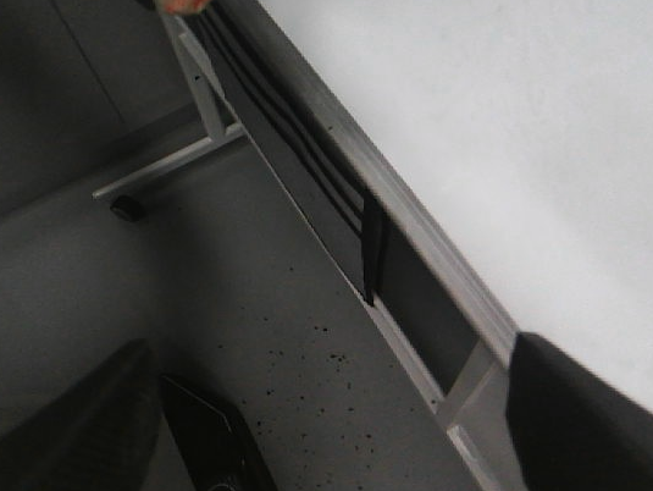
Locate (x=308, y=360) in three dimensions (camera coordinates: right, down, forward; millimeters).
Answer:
(-34, 213, 1120)

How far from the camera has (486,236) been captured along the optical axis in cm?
30.2

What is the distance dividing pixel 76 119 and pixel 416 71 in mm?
1003

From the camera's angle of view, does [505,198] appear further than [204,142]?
No

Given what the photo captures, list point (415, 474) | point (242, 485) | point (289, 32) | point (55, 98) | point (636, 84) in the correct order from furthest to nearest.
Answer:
1. point (55, 98)
2. point (415, 474)
3. point (242, 485)
4. point (289, 32)
5. point (636, 84)

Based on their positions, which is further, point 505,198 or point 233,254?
point 233,254

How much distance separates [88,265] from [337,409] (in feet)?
1.932

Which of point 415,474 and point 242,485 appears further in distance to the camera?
point 415,474

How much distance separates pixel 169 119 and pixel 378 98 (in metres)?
0.998

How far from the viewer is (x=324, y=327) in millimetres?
1146

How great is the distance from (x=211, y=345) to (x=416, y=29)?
925 mm

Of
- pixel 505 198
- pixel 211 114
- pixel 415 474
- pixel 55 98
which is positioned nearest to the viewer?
pixel 505 198

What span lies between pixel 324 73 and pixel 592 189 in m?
0.180

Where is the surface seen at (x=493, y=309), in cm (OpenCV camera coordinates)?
(8.5, 3.2, 30.3)

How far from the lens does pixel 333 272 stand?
3.913 ft

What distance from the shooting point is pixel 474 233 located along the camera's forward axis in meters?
0.307

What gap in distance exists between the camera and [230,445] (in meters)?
0.971

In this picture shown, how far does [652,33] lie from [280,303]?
3.224 feet

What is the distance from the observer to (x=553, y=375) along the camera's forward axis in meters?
0.094

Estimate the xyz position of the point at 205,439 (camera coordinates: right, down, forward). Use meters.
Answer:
(-0.188, 0.301, 0.957)

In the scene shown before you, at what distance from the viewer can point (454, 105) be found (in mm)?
307

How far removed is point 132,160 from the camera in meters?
1.291

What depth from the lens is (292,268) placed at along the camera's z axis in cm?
120.5
